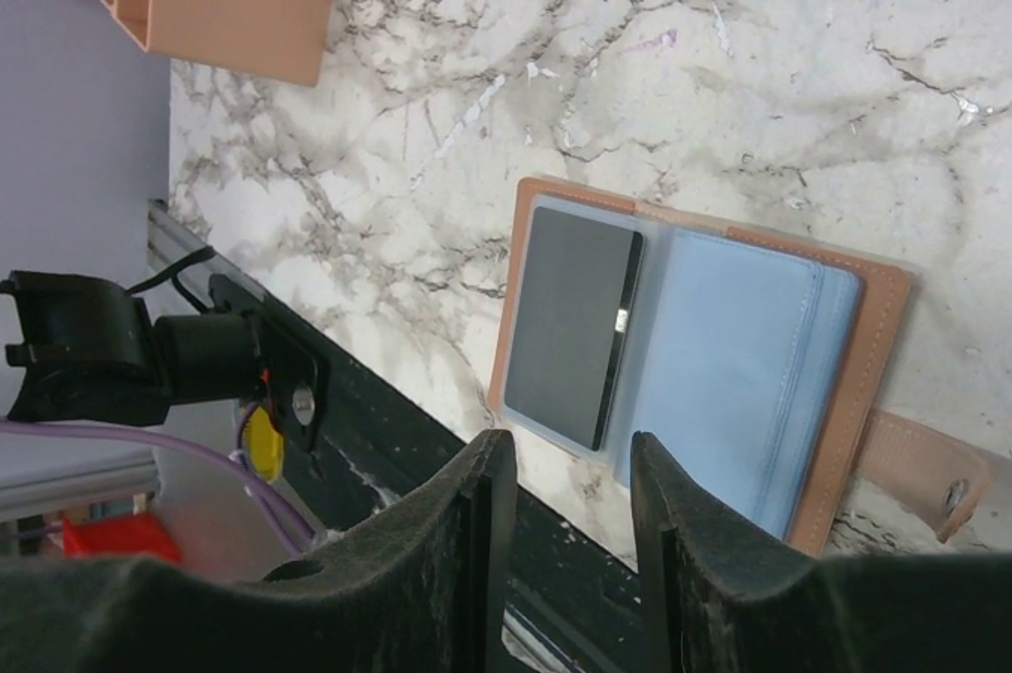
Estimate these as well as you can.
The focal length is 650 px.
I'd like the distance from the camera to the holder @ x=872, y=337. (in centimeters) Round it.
18 centimeters

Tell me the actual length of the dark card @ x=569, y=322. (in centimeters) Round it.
8 centimeters

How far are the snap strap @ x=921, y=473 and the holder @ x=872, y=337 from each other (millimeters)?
41 millimeters

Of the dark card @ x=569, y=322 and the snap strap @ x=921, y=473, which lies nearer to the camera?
the snap strap

